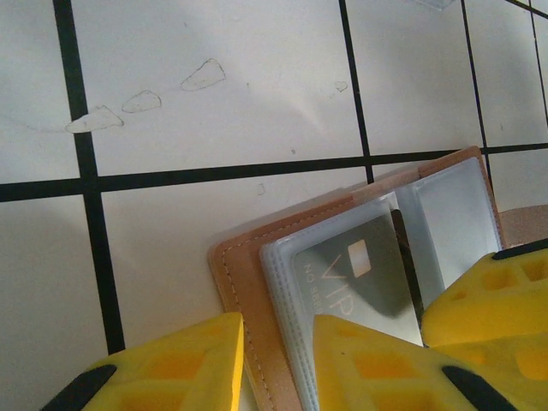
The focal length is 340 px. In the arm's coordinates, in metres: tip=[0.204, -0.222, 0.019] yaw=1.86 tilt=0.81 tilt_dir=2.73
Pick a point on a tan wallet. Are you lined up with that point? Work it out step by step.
Tan wallet: pixel (244, 283)
Going straight down, the gripper lands at: (262, 325)
Error right in the image ≈ -0.007 m
Error up in the image ≈ 0.012 m
Image right, in the arm's axes = (cos(yaw), sin(yaw)) = (cos(1.86), sin(1.86)) = (-0.285, 0.958)
Image up, in the arm's axes = (-sin(yaw), cos(yaw)) = (-0.958, -0.285)
Move = error right * image right + error up * image up = -0.007 * (-0.285, 0.958) + 0.012 * (-0.958, -0.285) = (-0.010, -0.010) m
New position = tip + move = (0.204, -0.222) + (-0.010, -0.010) = (0.194, -0.232) m
Distance to move = sqrt((-0.010)^2 + (-0.010)^2) = 0.014 m
Lined up (within 0.02 m)? 0.014 < 0.02, so yes
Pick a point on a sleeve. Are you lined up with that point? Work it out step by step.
Sleeve: pixel (360, 274)
Going straight down, the gripper lands at: (262, 325)
Error right in the image ≈ 0.034 m
Error up in the image ≈ 0.014 m
Image right, in the arm's axes = (cos(yaw), sin(yaw)) = (cos(1.86), sin(1.86)) = (-0.285, 0.958)
Image up, in the arm's axes = (-sin(yaw), cos(yaw)) = (-0.958, -0.285)
Move = error right * image right + error up * image up = 0.034 * (-0.285, 0.958) + 0.014 * (-0.958, -0.285) = (-0.023, 0.029) m
New position = tip + move = (0.204, -0.222) + (-0.023, 0.029) = (0.181, -0.193) m
Distance to move = sqrt((-0.023)^2 + 0.029^2) = 0.037 m
Lined up (within 0.02 m)? 0.037 >= 0.02, so no
